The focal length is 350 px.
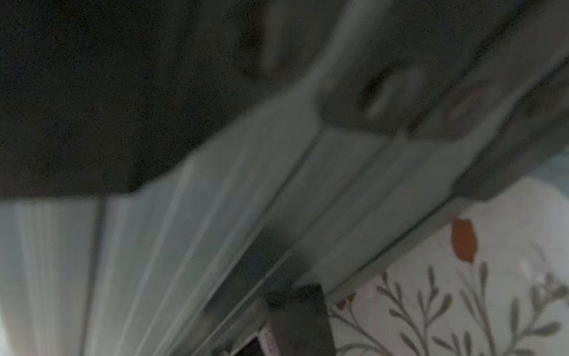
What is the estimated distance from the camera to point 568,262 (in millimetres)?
70

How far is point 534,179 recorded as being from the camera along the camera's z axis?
75mm

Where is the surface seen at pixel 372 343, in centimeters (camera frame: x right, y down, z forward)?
(2.7, 4.9, 10.7)

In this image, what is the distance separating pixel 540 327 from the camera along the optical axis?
7.3 cm

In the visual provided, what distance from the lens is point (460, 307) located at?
8.6 cm

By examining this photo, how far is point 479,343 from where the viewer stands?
8.2 cm

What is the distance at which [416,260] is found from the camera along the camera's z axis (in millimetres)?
96

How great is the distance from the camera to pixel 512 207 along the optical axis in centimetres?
7.8

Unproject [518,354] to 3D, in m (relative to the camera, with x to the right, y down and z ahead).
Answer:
(0.051, 0.036, 0.075)

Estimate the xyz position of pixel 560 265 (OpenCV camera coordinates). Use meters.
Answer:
(0.054, 0.017, 0.071)

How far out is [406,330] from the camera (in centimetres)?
9.8

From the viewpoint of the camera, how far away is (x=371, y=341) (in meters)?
0.108
